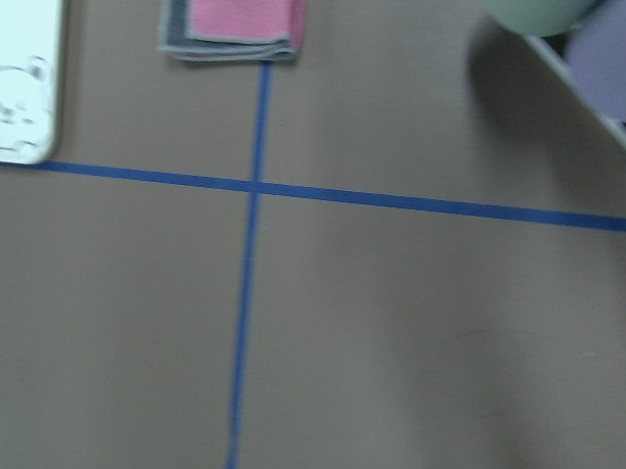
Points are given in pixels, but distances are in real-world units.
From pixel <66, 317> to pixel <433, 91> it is 417 millimeters.
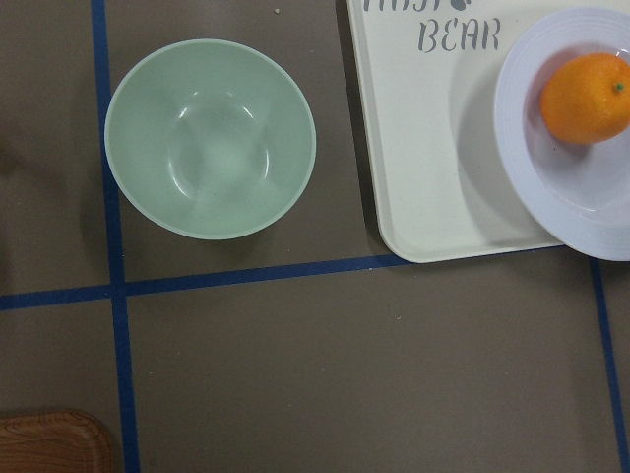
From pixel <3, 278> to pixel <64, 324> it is 52 millimeters.
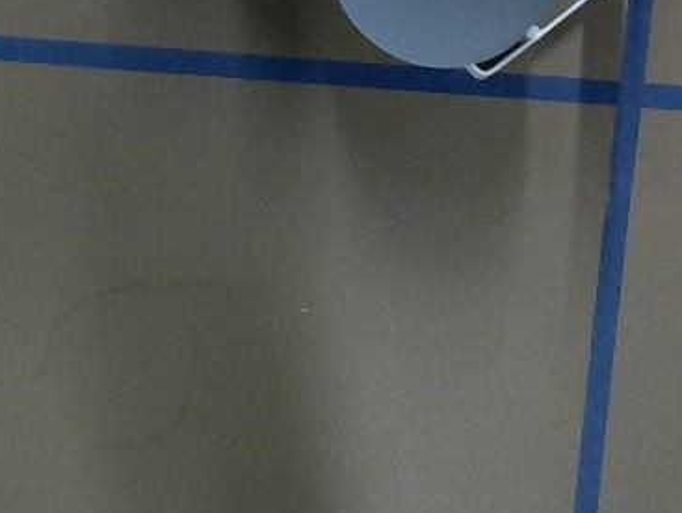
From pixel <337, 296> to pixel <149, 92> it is 112 millimeters.
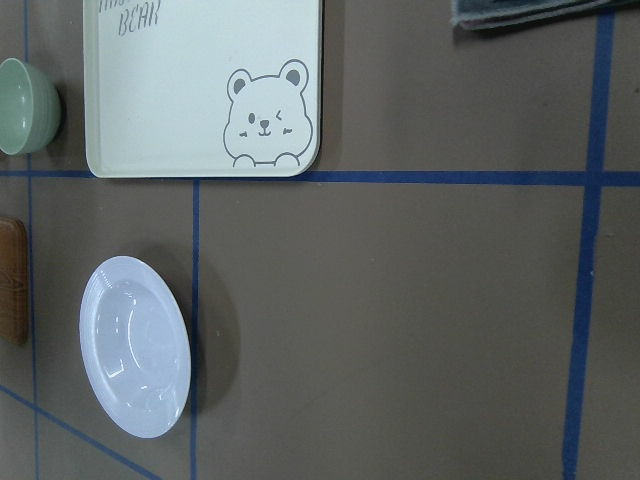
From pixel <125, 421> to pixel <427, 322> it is 417 millimeters.
